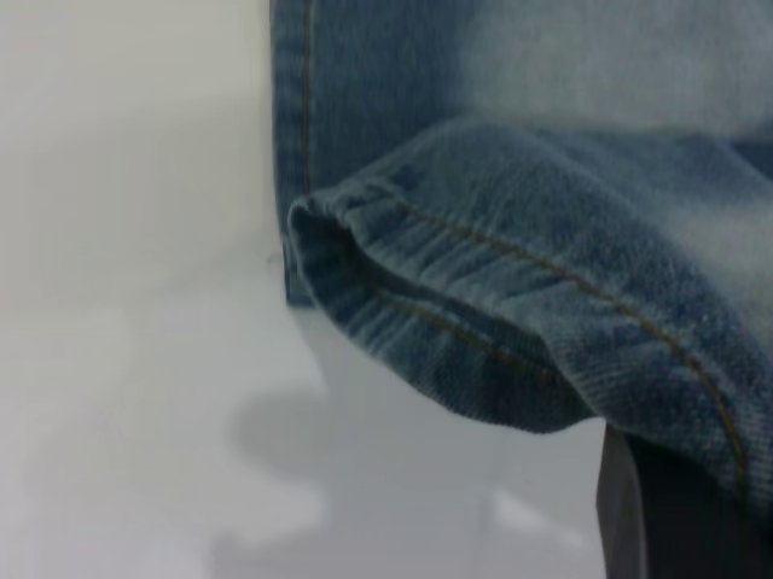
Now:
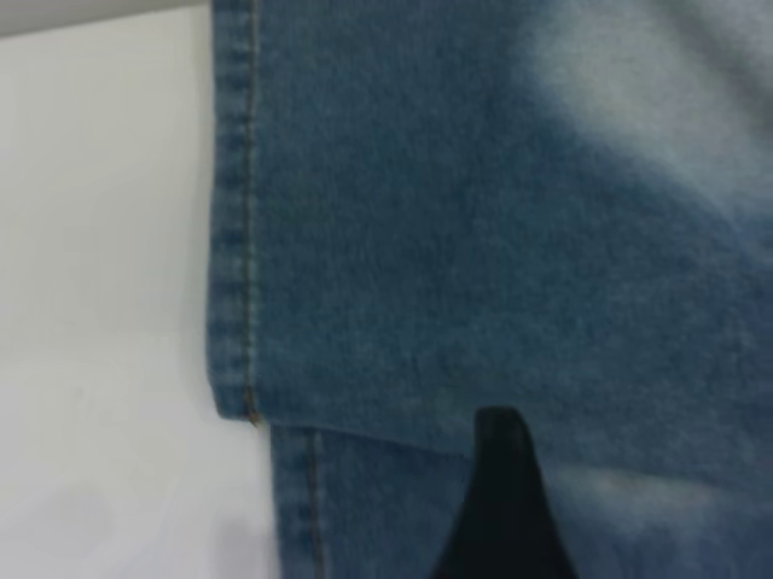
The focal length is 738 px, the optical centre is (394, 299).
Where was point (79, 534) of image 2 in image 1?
[128, 160]
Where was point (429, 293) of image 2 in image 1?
out of view
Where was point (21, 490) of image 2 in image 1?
[81, 124]
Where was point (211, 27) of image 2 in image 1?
out of view
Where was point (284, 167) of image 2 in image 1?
out of view
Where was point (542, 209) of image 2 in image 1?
out of view
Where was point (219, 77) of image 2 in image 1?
out of view
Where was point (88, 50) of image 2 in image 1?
out of view
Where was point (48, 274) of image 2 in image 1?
out of view
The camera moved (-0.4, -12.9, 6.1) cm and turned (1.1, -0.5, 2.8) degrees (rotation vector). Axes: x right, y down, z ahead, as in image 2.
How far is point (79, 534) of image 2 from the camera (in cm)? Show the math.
Same point in image 1: (128, 160)
Lens distortion: small
Corrected for the turn = (128, 160) rotated by (-1.1, 0.5, -2.8) degrees = (130, 188)
Disparity in y = 188 - 534 = -346 px
Pixels from centre = 188 - 299 = -111 px
Depth = (focal length * move down - pixels from centre * move ahead) / disparity = (738 * (-12.9) - (-111) * 6.1) / (-346) = (-9520.2 - (-677.1)) / (-346) = -8843.1 / (-346) = 25.6 cm
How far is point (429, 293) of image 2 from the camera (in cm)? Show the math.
Same point in image 1: out of view, so can't triangulate
Depth by eye ~ 27.8 cm
